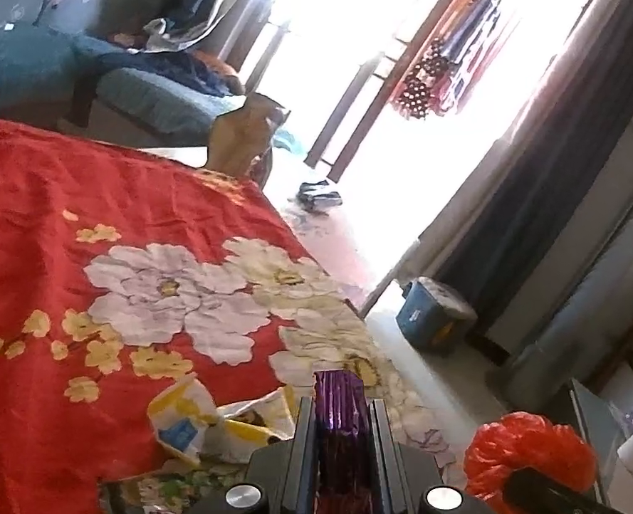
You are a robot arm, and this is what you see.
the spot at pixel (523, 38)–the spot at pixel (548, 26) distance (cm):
19.3
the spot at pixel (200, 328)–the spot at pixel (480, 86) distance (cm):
277.3
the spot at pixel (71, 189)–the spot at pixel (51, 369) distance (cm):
25.2
